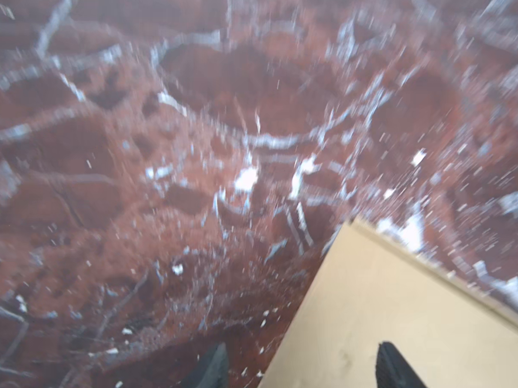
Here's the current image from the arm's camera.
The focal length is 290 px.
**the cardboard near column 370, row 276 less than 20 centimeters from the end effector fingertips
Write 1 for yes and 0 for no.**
1

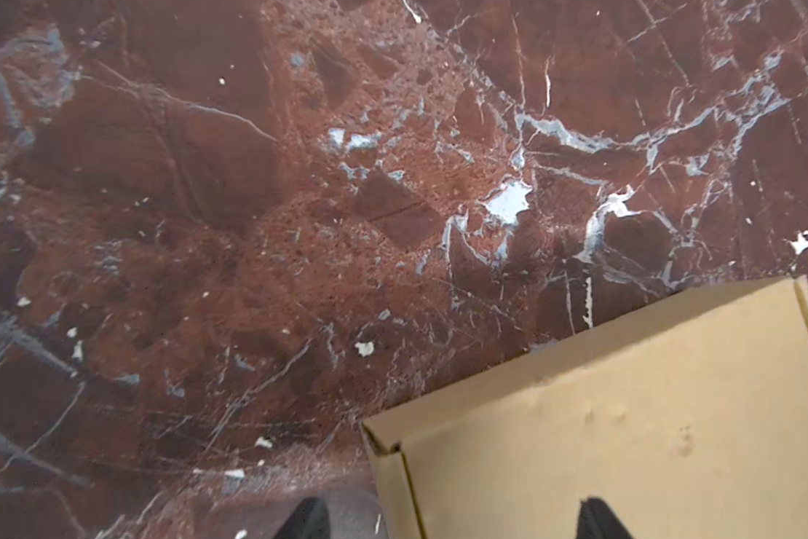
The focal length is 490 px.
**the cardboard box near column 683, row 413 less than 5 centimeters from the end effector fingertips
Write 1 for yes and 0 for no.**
0

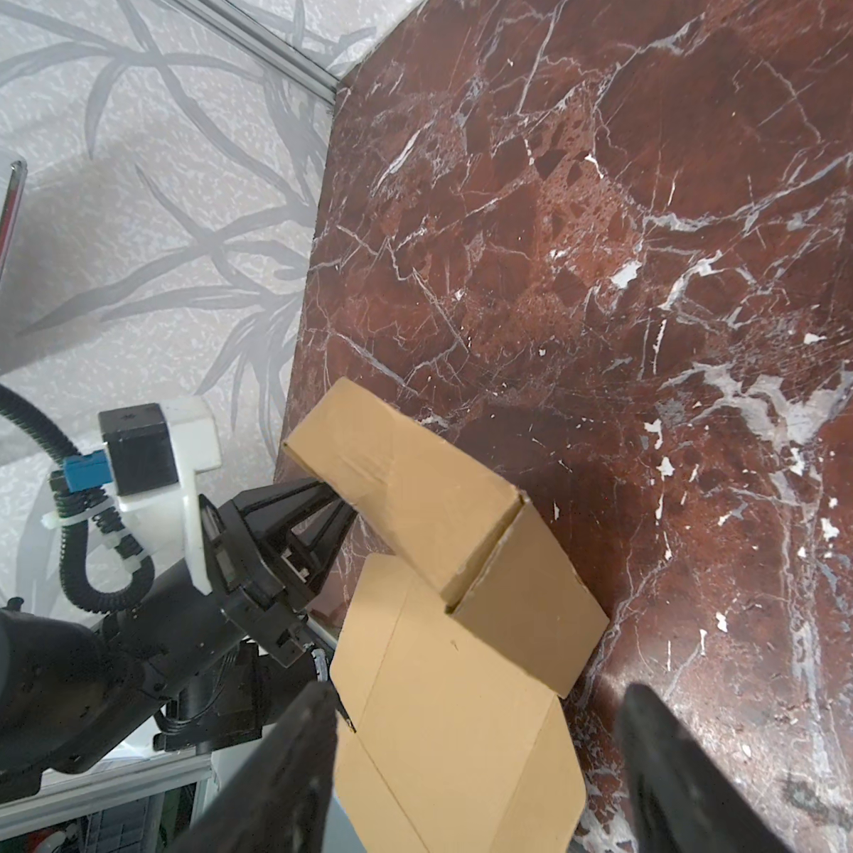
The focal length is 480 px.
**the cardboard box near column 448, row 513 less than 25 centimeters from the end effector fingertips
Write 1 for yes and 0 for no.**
1

